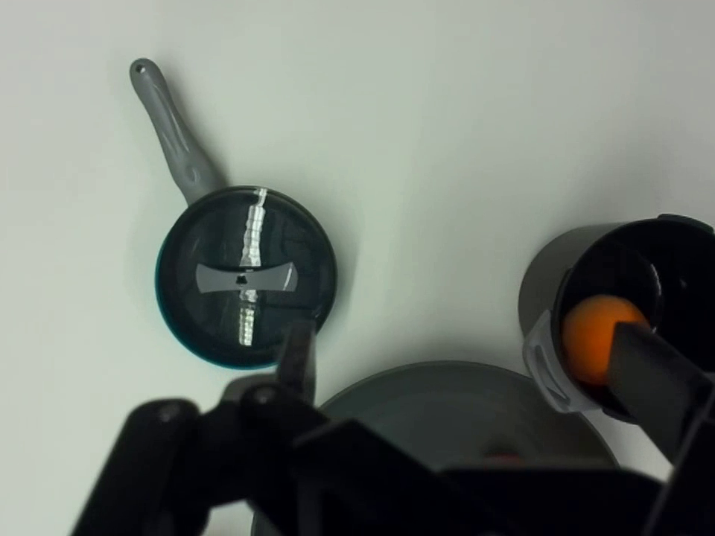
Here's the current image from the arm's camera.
Q1. I'd like to know the distance between the small lidded pan at (246, 313) and the orange ball at (590, 335). A rough figure will do. Tell me briefly.
A1. That's roughly 215 millimeters.

Q2. What's the z-distance of point (138, 423) from the camera? A rough figure will do. Tell me briefly.
A2. 105 millimeters, roughly.

Q3. In terms of distance from the camera, does the orange ball at (590, 335) exceed point (135, 430)?
A3. Yes

